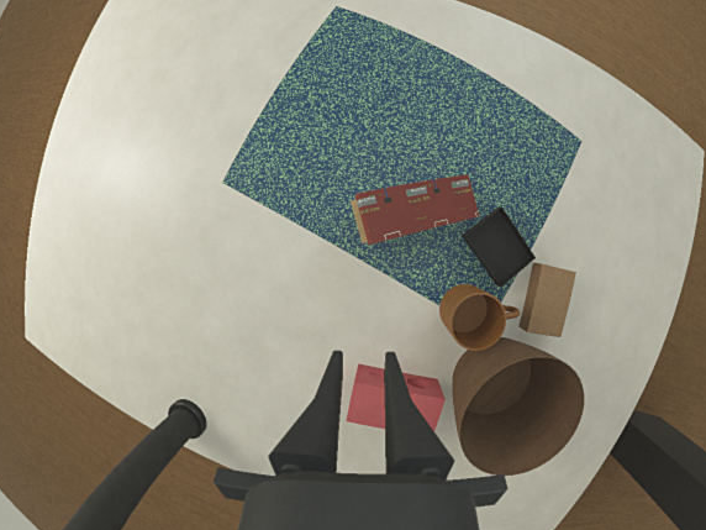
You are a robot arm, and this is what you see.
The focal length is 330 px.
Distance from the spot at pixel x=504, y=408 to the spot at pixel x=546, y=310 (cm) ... 20.4
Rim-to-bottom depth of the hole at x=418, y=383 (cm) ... 1.2
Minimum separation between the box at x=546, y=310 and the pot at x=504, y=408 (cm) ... 1.9
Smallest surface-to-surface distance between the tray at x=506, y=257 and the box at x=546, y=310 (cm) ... 1.0
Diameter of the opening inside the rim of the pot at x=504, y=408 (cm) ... 19.4
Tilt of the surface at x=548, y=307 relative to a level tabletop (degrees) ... 0
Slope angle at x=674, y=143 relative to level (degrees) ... 0
